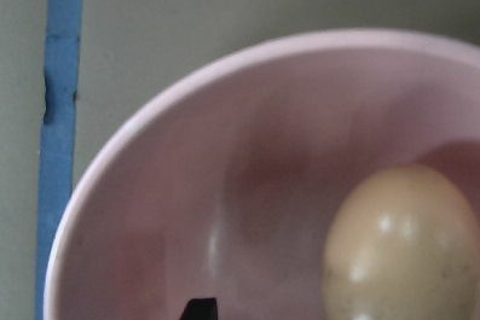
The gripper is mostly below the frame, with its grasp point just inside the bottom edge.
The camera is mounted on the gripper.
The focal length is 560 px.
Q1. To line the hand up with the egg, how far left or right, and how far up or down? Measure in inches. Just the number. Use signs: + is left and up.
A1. -0.3, 1.0

